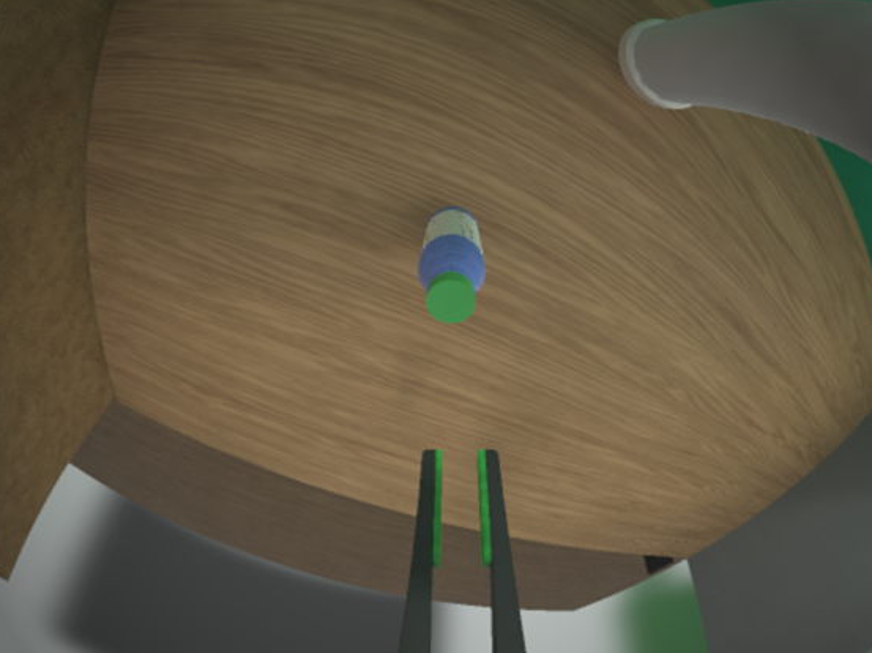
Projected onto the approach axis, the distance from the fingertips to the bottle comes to 14 cm.
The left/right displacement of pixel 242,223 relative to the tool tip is 22 cm left.
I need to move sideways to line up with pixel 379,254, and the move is 7 cm left.
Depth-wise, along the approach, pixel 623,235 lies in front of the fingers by 26 cm.
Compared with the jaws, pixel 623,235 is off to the right.
